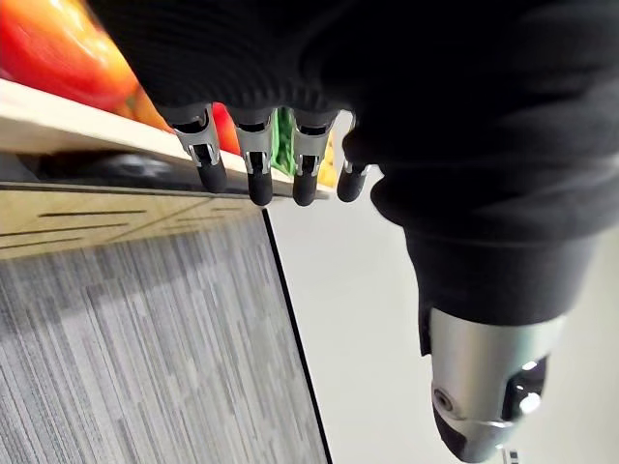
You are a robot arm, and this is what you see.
**Question:** Along the viewing direction, how far away is pixel (507, 378)? Answer in m.
**Answer:** 0.08 m.

**Question:** Order pixel (488, 302) and pixel (45, 351) by distance to the camera: which is closest?
**Answer:** Pixel (488, 302).

**Question:** Can you tell how far pixel (6, 333) is from the camera? Answer in m.
**Answer:** 0.54 m.

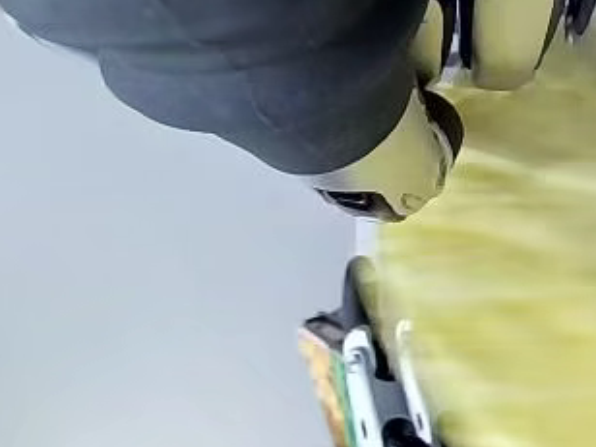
**Question:** Along the viewing direction, how far away is pixel (353, 88)? Answer in m.
**Answer:** 0.07 m.

**Question:** Order pixel (320, 169) and pixel (372, 41) by distance to the camera: which is closest?
**Answer:** Pixel (372, 41).

**Question:** Can you tell how far pixel (395, 29) is from the camera? Answer in m.
**Answer:** 0.07 m.

